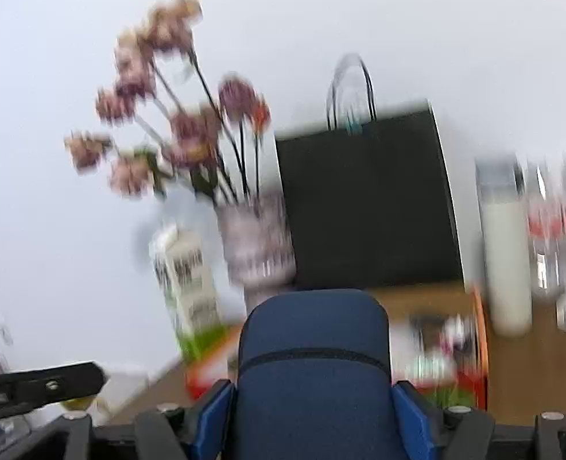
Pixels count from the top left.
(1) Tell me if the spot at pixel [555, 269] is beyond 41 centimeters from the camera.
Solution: Yes.
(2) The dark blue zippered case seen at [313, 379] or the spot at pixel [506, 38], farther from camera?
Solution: spot at pixel [506, 38]
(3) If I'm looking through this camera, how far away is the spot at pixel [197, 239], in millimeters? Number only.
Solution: 688
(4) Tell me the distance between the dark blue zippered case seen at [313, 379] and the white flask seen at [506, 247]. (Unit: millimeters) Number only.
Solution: 477
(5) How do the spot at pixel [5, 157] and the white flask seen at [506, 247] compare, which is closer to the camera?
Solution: white flask seen at [506, 247]
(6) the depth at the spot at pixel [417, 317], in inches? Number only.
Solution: 20.8
